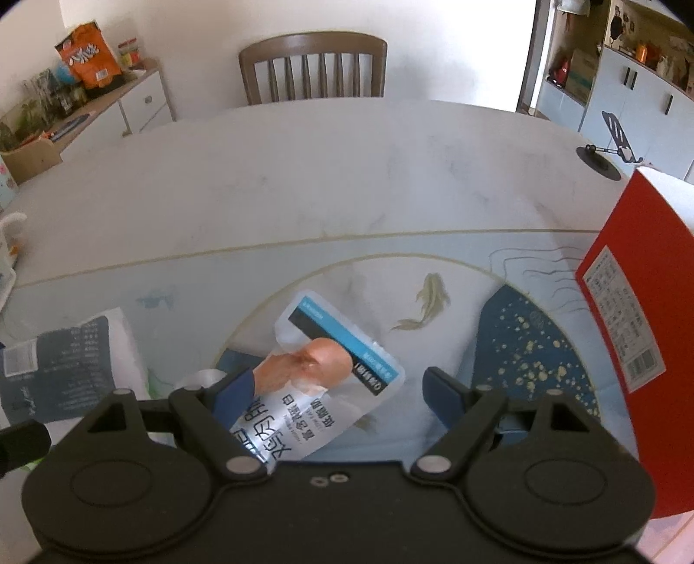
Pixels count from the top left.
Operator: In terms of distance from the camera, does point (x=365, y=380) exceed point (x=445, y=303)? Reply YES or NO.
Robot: NO
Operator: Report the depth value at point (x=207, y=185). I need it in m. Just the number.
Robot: 0.292
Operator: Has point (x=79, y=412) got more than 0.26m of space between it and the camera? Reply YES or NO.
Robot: NO
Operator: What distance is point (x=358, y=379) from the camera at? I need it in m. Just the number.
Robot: 0.164
